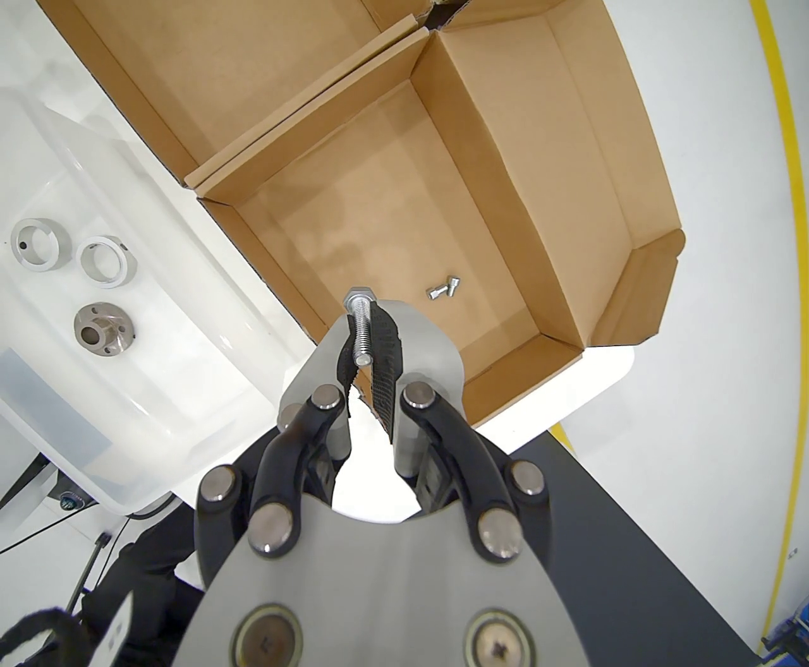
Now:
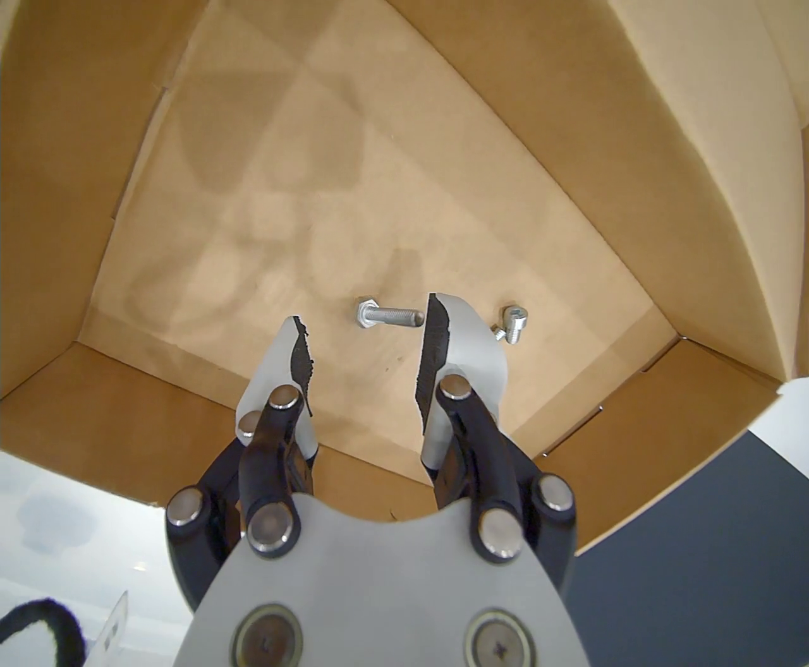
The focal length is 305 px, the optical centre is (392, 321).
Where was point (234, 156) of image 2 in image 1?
[356, 159]
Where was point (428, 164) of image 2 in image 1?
[432, 193]
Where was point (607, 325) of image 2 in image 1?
[500, 309]
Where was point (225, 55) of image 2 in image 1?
[370, 123]
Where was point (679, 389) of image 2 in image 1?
[533, 355]
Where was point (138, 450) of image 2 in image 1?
[257, 261]
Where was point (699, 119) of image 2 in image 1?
[525, 195]
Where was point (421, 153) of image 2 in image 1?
[431, 188]
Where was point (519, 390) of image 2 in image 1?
[447, 333]
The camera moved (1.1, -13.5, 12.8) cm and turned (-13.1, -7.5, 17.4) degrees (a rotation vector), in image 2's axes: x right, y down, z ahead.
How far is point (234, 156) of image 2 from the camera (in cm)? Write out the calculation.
Same point in image 1: (356, 159)
Lens distortion: small
With the camera's turn undone = (356, 159) rotated by (13.1, 7.5, -17.4) degrees = (328, 77)
Disparity in x = 328 - 234 = 94 px
Pixels from centre = 328 - 392 = -64 px
Depth = (focal length * move right - pixels from centre * move ahead) / disparity = (305 * 1.1 - (-64) * 12.8) / 94 = (335.5 - (-819.2)) / 94 = 1154.7 / 94 = 12.3 cm
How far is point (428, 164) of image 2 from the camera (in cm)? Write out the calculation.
Same point in image 1: (432, 193)
Lens distortion: small
With the camera's turn undone = (432, 193) rotated by (13.1, 7.5, -17.4) degrees = (423, 84)
Disparity in y = 84 - 164 = -80 px
Pixels from centre = 84 - 321 = -237 px
Depth = (focal length * move down - pixels from centre * move ahead) / disparity = (305 * (-13.5) - (-237) * 12.8) / (-80) = (-4117.5 - (-3033.6)) / (-80) = -1083.9 / (-80) = 13.5 cm
